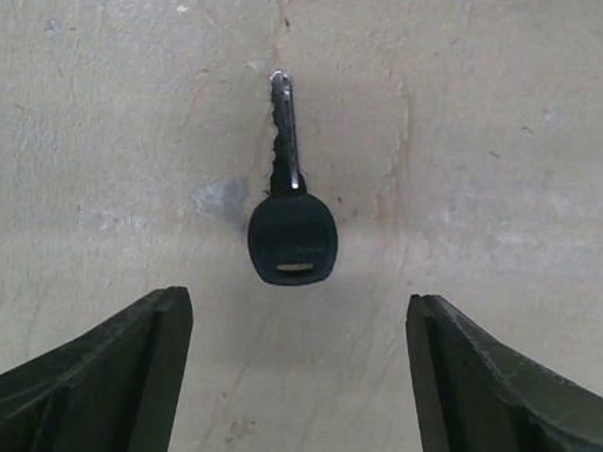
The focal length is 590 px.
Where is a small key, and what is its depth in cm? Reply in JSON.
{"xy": [293, 223], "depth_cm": 17.5}
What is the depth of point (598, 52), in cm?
16.4
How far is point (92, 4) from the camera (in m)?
0.16
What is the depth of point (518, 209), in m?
0.18
